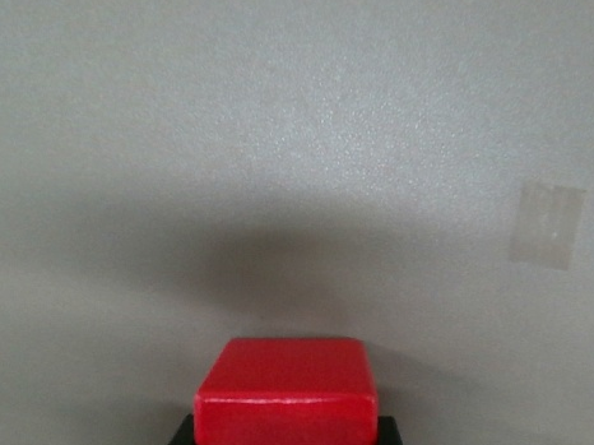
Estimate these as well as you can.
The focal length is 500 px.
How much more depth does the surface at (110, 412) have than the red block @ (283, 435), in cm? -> 4.7
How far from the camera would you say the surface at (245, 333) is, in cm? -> 17.8
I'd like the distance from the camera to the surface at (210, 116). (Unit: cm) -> 17.3
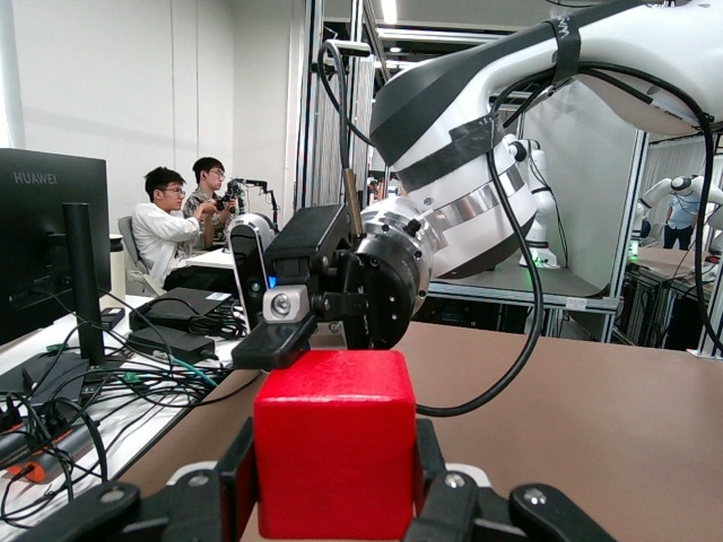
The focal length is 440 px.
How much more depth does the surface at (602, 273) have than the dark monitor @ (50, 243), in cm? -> 143.0
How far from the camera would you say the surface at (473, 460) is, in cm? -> 67.6
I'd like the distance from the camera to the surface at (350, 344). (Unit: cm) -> 27.3
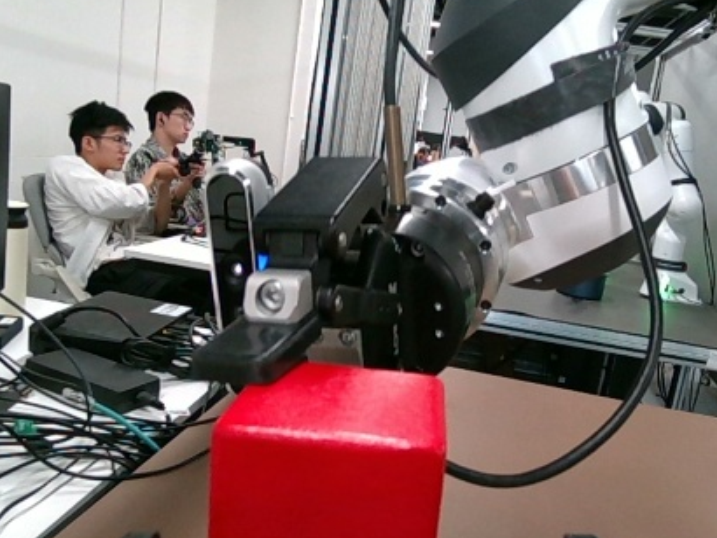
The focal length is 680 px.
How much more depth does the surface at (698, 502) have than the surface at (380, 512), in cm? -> 67.5
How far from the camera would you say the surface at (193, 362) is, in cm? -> 24.2
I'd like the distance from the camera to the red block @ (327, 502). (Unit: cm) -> 20.6
